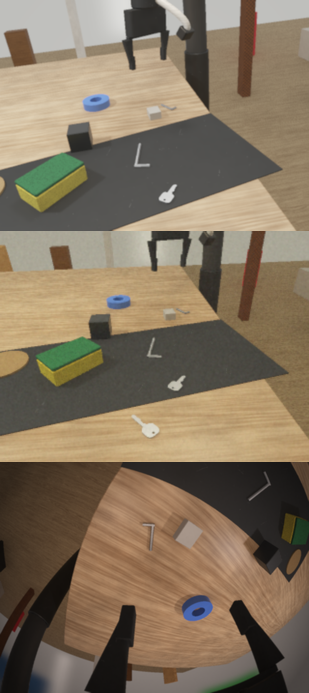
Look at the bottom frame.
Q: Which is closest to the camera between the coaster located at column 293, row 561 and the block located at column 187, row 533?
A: the block
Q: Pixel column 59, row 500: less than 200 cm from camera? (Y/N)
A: Y
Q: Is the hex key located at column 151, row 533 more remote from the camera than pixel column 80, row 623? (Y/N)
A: N
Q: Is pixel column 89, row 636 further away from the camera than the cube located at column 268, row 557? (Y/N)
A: Y
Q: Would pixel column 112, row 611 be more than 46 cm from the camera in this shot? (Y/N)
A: N
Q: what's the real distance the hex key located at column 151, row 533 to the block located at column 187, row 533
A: about 0.050 m
